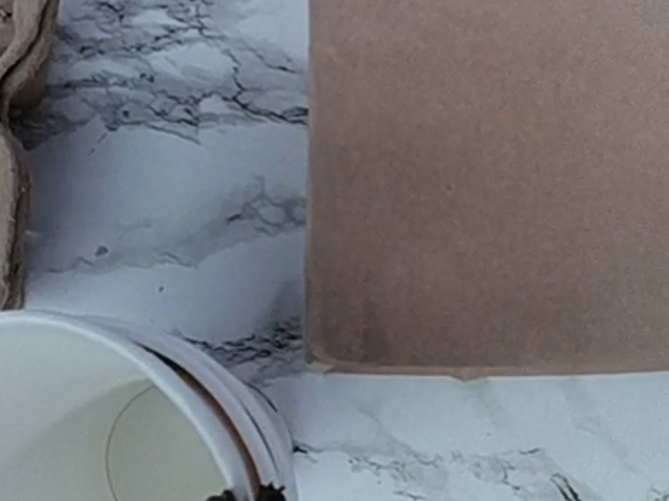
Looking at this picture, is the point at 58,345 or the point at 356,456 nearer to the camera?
the point at 58,345

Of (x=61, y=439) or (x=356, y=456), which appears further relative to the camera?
(x=356, y=456)

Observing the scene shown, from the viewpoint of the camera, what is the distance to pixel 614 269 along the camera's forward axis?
0.136 meters

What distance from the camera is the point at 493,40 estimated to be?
14.4 centimetres

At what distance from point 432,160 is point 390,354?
0.045m

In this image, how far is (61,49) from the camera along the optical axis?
11.01 inches

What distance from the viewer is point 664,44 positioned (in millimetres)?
150

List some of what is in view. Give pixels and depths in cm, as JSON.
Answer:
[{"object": "top cup", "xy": [26, 500], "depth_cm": 13.3}]

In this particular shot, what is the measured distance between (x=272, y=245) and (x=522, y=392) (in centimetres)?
12.2

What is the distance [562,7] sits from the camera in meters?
0.148

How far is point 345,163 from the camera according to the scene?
5.27 inches

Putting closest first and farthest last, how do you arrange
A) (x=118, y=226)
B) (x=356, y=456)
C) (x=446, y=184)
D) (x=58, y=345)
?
(x=58, y=345) < (x=446, y=184) < (x=356, y=456) < (x=118, y=226)

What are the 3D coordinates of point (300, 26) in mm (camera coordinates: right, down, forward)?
(-15, -108, 277)

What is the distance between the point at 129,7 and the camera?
284 millimetres

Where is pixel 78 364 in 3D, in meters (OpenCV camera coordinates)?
(-0.060, 0.028, 0.130)

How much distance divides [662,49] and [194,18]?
0.723 feet

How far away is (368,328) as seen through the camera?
12.7cm

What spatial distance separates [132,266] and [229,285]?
45mm
